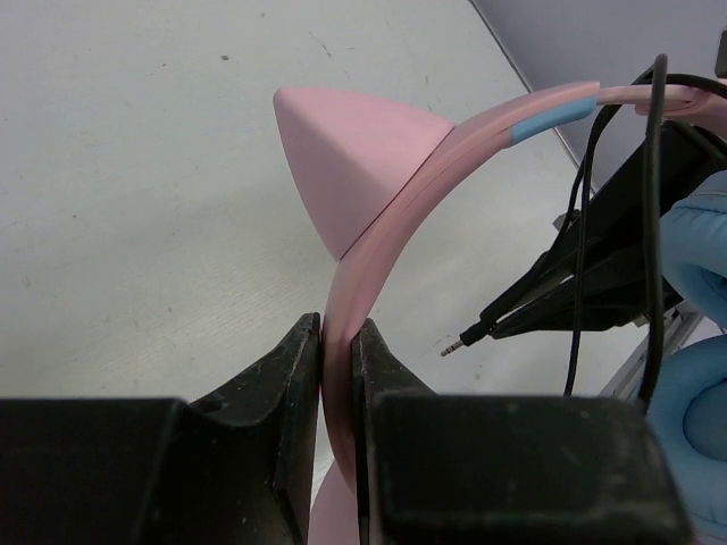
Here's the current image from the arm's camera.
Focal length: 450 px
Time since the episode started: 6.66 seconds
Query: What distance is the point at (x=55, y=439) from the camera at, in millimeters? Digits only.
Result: 33
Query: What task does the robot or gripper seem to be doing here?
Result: It seems to be gripping a pink cat-ear headset by its band to pick it up or move it.
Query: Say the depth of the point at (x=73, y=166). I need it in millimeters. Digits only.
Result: 318
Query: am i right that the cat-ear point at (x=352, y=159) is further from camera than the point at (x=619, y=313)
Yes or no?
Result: No.
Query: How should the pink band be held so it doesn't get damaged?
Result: Grip it gently, without bending it.
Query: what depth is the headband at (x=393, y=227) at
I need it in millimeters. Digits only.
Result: 116
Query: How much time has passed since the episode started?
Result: 6.66 seconds have passed since the episode started.
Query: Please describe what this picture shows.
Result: Black gripper fingers are around the band of a pink cat-ear headset with light blue cushions, above a pale surface, with a black cable and a thin metal-tipped plug nearby.
